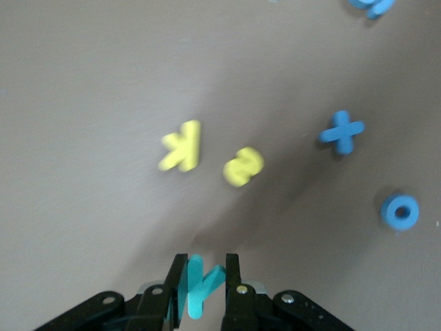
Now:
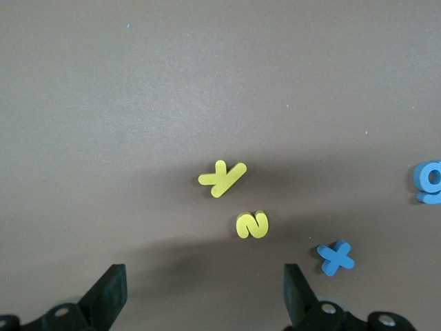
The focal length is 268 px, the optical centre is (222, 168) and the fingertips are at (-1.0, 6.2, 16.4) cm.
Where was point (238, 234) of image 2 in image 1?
[239, 184]
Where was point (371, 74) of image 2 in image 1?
out of view
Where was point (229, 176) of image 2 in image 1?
[188, 141]
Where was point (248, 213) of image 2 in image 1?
[232, 158]
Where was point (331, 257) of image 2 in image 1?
[337, 135]
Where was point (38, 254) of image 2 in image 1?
out of view
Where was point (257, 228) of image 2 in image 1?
[251, 163]
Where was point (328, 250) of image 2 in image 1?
[329, 132]
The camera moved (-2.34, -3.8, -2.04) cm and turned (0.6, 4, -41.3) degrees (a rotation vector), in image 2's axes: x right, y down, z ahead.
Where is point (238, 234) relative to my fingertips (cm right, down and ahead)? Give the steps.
In image 1: (239, 184)
Lens distortion: small
Without the rotation = (239, 184) rotated by (-0.6, -4, 41.3) degrees = (206, 187)
Disparity in y = 187 - 234 = -47 px
Pixels from centre = 187 - 168 = 19 px
Depth = (focal length * move down - pixels from centre * move ahead) / disparity = (268 * (-3.8) - 19 * (-2.04)) / (-47) = (-1018.4 - (-38.76)) / (-47) = -979.64 / (-47) = 20.8 cm
Right of the camera = (x - centre x) * depth / focal length = (238 - 222) * 20.8 / 268 = 1.2 cm
Down from the camera = (y - centre y) * depth / focal length = (234 - 168) * 20.8 / 268 = 5.1 cm
From the fingertips = (right, down, depth) - fingertips = (1.2, 5.1, 20.8) - (-1.0, 6.2, 16.4) = (2.2, -1.1, 4.4) cm
If I closed now, would that point be between the fingertips? no
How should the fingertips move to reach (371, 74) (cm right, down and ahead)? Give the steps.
In image 1: out of view, so can't triangulate
Estimated depth ≈ 20.2 cm
Right of the camera ≈ 11.4 cm
Down from the camera ≈ -7.1 cm
From the fingertips = (right, down, depth) - fingertips = (11.4, -7.1, 20.2) - (-1.0, 6.2, 16.4) = (12.4, -13.3, 3.8) cm
If I closed now, would that point be between the fingertips? no
